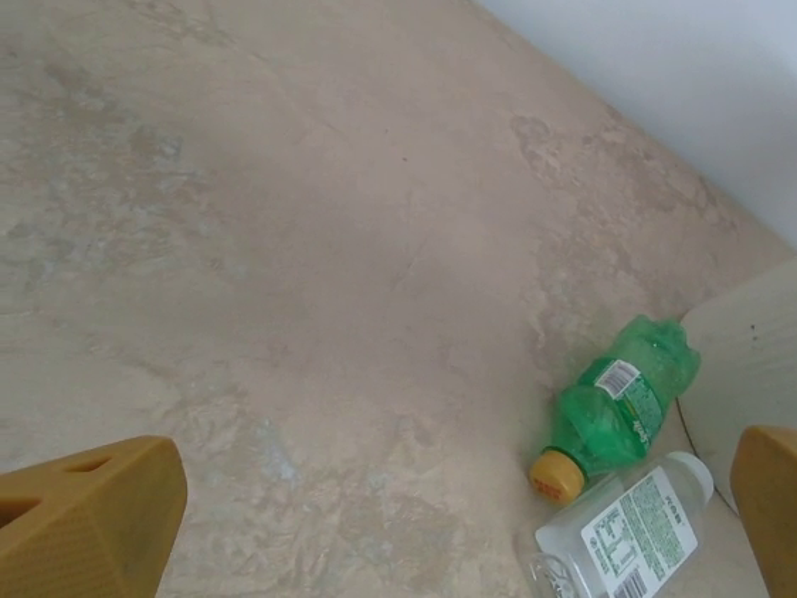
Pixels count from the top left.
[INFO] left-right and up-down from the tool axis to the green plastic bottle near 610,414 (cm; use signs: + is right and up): 9.9, -16.9
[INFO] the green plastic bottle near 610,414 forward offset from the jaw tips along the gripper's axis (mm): 197
